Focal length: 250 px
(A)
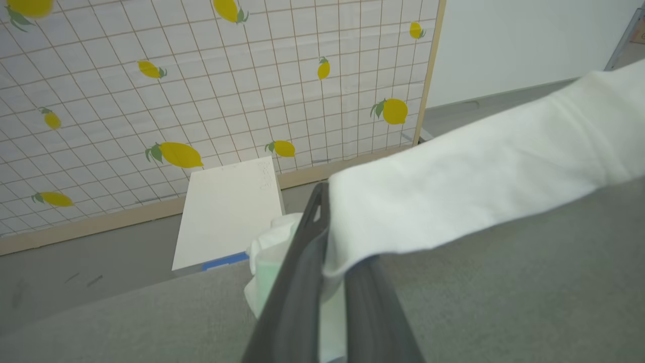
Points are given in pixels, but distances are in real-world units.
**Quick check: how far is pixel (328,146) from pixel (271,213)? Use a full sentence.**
The actual distance between pixel (328,146) and pixel (271,213) is close to 0.284 m.

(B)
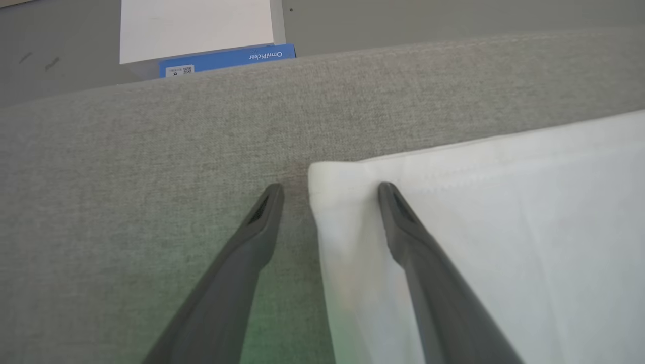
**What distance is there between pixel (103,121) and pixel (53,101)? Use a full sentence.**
The real-world distance between pixel (103,121) and pixel (53,101) is approximately 0.036 m.

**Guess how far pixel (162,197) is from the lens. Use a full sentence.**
Looking through the camera, pixel (162,197) is about 0.117 m away.

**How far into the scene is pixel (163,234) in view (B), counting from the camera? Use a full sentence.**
From where the picture was taken, pixel (163,234) in view (B) is about 0.112 m away.

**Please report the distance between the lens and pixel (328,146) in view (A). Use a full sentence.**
From the lens, pixel (328,146) in view (A) is about 0.736 m away.

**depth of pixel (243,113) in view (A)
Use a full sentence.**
The distance between the lens and pixel (243,113) in view (A) is 0.601 m.

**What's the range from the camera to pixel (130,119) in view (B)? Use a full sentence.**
The distance between the camera and pixel (130,119) in view (B) comes out to 0.126 m.

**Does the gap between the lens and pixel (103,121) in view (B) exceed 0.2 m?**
No.

